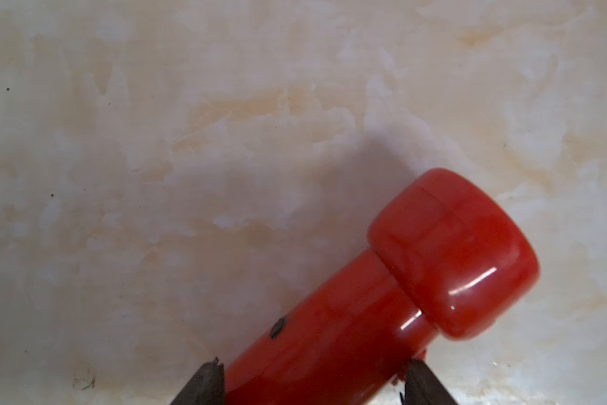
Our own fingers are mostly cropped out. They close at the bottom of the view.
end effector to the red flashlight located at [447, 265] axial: 0.6 centimetres.
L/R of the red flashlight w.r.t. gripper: Right.
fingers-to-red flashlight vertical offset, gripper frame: Up by 3.6 centimetres.
